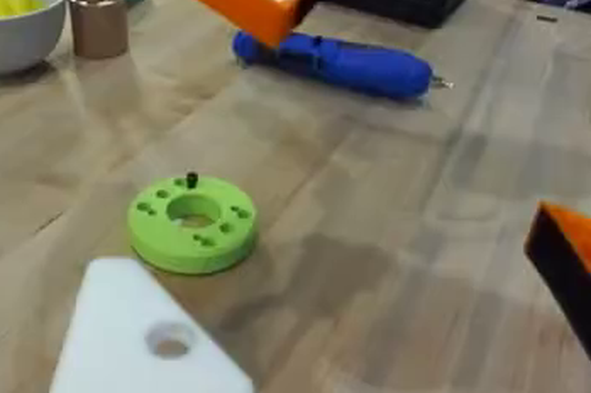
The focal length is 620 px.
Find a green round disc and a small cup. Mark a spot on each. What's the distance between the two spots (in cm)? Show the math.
Green round disc: at (190, 221), depth ≈ 44.1 cm
Small cup: at (100, 17), depth ≈ 62.8 cm
Difference across the image ≈ 22.6 cm
Depth difference = 62.8 - 44.1 = 18.7 cm
Straight-line distance = √(difference across the image² + depth difference²) = √(22.6² + 18.7²) = 29.3 cm
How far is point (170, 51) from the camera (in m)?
0.68
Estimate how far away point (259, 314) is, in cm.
37.8
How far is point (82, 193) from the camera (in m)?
0.47
